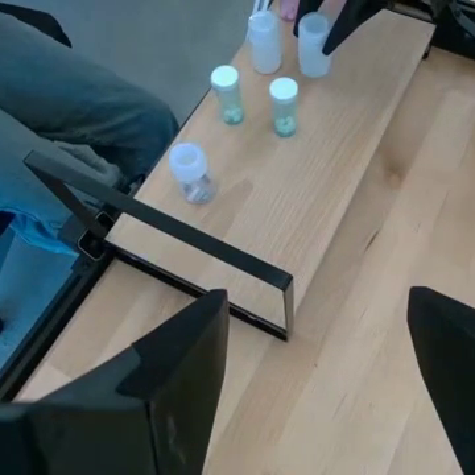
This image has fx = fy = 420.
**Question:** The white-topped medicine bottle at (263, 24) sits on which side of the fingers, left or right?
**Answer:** Left, judging by the image.

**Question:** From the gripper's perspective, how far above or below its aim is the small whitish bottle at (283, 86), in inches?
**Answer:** A correction of 1.9 in up.

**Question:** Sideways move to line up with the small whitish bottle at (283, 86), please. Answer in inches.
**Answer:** About 0.7 in to the left, I think.

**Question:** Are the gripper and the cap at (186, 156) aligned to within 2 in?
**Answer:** No.

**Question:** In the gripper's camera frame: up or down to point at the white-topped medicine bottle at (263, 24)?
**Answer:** Up, toward the white-topped medicine bottle at (263, 24).

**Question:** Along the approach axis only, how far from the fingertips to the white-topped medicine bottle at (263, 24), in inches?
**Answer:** 15.2 in or so.

